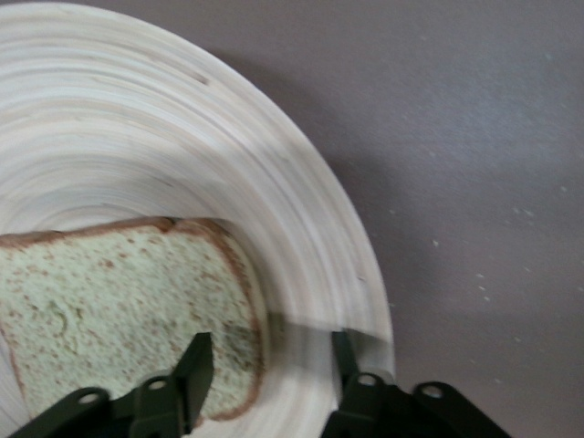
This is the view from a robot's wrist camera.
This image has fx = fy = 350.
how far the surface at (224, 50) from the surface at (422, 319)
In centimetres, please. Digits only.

17.3

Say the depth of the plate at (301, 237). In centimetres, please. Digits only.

15.4

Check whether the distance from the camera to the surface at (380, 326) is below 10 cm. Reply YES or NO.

NO

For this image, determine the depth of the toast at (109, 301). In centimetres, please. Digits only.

17.3

